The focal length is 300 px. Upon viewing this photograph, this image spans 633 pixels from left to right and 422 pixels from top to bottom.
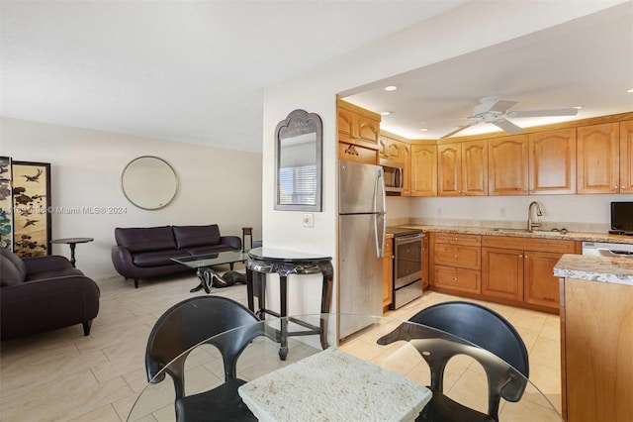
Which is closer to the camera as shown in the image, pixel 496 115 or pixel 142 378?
pixel 142 378

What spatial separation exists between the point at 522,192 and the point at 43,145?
6788 millimetres

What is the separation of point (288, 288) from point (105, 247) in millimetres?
3877

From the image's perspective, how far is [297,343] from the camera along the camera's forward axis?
8.82ft

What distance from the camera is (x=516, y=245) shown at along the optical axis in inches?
142

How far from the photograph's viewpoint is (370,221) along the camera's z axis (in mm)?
2924

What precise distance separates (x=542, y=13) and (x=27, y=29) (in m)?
3.13

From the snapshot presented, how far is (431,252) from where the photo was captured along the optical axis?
4301 mm

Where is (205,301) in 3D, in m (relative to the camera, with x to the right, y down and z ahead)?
(-0.57, 0.46, 1.52)

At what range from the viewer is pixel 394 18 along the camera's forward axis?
186 cm

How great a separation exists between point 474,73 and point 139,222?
5445mm

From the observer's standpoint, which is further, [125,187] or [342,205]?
[125,187]

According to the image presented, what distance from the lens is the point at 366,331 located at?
288cm

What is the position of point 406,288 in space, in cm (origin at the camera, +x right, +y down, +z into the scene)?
(112, 97, 372)

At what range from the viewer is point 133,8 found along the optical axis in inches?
70.5

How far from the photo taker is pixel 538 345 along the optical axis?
2.72m

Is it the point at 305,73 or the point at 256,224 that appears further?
the point at 256,224

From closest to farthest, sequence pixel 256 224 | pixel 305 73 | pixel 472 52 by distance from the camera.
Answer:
pixel 472 52, pixel 305 73, pixel 256 224

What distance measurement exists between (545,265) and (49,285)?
5.04m

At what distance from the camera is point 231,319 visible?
153 centimetres

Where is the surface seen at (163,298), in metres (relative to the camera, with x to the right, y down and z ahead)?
(-2.06, 1.18, 4.02)

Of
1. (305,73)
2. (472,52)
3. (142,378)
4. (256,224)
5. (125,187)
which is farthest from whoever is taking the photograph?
(256,224)

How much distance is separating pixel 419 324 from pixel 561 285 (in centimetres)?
73
